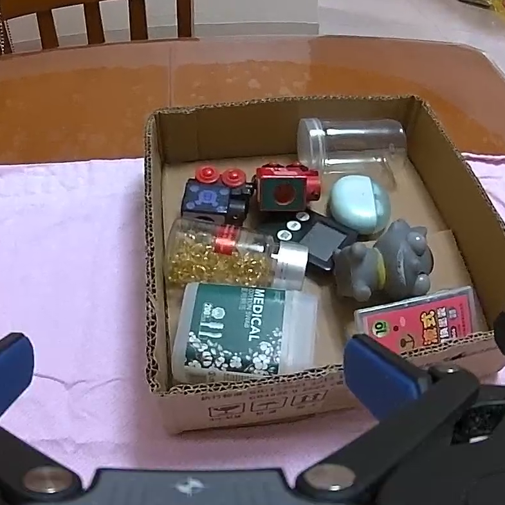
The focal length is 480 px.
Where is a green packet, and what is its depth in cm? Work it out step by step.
Pixel: (235, 333)
Edges: (177, 331), (314, 342)
Size in pixels = √((314 − 177)² + (342 − 331)²) = 137 px
Actual size ≈ 8.1 cm
Depth = focal length × actual size ÷ size in pixels = 480 × 8.1 ÷ 137 = 28.4 cm
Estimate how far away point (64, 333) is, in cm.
34.0
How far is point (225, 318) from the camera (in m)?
0.282
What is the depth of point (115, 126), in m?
0.497
